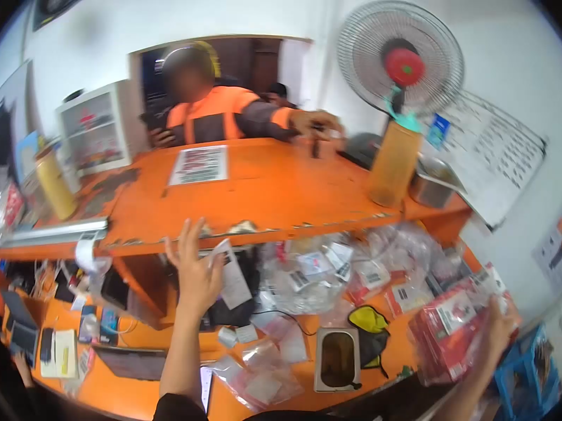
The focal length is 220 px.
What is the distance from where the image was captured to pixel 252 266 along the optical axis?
653 millimetres

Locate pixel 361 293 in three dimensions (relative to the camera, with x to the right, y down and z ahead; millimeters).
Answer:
(263, 269, 631)

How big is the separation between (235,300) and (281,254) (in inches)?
7.58

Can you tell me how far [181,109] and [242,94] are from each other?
284 millimetres

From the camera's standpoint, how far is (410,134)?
364 millimetres

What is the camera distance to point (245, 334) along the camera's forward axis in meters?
0.556

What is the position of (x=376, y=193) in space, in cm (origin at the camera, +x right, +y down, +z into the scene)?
(22.8, -4.1, 47.9)

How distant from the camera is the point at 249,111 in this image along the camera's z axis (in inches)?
28.46

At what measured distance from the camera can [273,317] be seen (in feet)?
1.997

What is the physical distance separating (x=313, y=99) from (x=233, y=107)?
315 mm

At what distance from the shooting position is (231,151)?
626 mm

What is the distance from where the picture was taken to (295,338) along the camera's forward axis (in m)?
0.567

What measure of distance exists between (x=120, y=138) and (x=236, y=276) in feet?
1.820

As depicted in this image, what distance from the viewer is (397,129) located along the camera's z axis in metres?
0.368

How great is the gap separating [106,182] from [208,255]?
453 mm

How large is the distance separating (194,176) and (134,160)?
0.284 metres

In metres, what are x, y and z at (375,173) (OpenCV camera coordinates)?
(0.218, -0.087, 0.462)

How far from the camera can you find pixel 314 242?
588 mm
